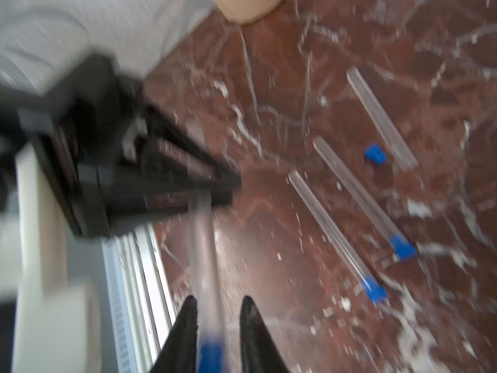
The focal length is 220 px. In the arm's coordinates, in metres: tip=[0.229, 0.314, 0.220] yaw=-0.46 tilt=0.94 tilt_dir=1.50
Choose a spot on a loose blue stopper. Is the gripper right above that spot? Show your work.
Loose blue stopper: at (376, 155)
Spot straight below the gripper: (296, 286)
Gap right in the picture ≈ 0.110 m
Gap up in the picture ≈ 0.136 m
Picture right, in the arm's axes = (cos(yaw), sin(yaw)) = (cos(-0.46), sin(-0.46)) = (0.896, -0.444)
Picture up, in the arm's axes = (-sin(yaw), cos(yaw)) = (0.444, 0.896)
Move = gap right × picture right + gap up × picture up = 0.110 × (0.896, -0.444) + 0.136 × (0.444, 0.896) = (0.159, 0.073) m
Goal = tip + move = (0.229, 0.314) + (0.159, 0.073) = (0.388, 0.387) m
Length of the move = √(0.159² + 0.073²) = 0.175 m
Lined up (within 0.02 m)? 0.175 ≥ 0.02, so no
